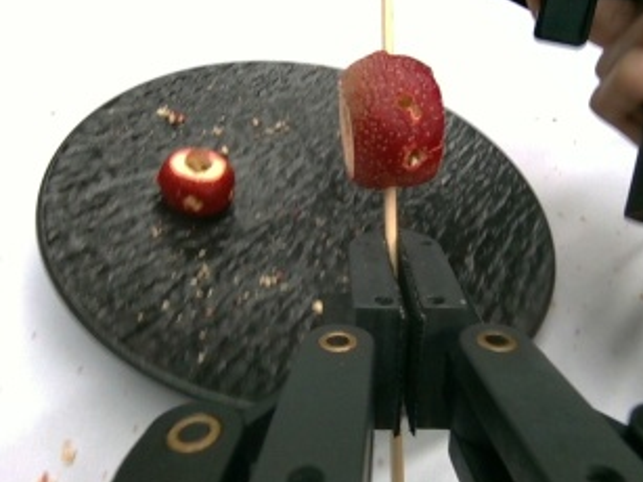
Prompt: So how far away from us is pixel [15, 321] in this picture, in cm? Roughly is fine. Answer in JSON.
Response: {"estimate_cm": 16}

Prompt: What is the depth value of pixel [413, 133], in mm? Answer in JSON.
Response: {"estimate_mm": 82}

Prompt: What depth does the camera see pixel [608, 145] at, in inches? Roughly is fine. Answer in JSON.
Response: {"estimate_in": 12}

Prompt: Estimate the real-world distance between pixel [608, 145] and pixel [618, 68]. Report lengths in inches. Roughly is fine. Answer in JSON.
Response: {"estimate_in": 8}

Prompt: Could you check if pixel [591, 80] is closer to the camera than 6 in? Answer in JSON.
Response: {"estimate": false}

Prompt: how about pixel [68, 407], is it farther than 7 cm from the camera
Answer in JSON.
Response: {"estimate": true}

